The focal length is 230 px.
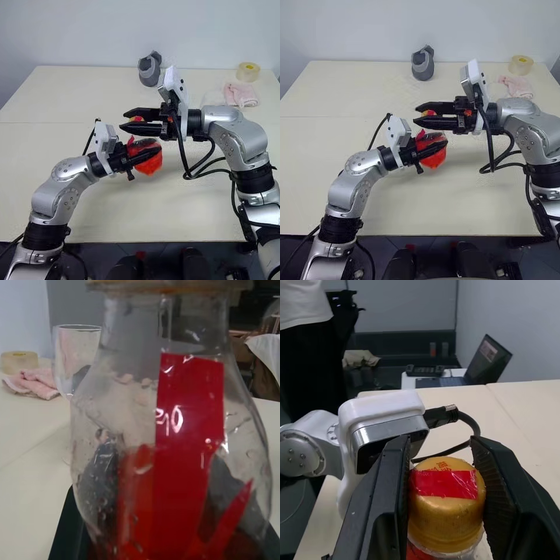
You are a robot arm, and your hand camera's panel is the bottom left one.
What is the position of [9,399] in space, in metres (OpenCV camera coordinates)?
(-0.267, -0.041, 0.458)

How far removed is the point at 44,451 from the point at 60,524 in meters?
0.278

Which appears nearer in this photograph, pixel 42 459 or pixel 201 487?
pixel 201 487

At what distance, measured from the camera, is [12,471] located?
283 mm

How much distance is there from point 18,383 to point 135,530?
1.735 ft

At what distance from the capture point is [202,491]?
0.167 feet

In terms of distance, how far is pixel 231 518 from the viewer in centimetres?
6.5

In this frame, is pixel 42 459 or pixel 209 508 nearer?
pixel 209 508

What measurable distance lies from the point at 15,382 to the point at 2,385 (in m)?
0.049

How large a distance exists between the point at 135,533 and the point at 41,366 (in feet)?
2.225

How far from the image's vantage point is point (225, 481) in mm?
56

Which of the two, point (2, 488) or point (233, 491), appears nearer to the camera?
point (233, 491)

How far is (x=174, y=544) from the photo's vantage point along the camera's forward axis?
6.5 centimetres

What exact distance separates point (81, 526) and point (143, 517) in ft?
0.065

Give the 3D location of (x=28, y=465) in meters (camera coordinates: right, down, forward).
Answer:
(-0.147, 0.060, 0.295)

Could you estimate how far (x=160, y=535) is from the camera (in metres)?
0.065

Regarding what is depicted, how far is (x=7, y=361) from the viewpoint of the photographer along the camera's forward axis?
59.8 cm

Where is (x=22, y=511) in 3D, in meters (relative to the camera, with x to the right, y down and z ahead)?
(-0.124, 0.096, 0.235)

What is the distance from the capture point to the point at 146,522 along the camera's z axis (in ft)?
0.211

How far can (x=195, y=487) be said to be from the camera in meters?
0.051

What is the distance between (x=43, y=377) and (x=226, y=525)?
55.4 cm
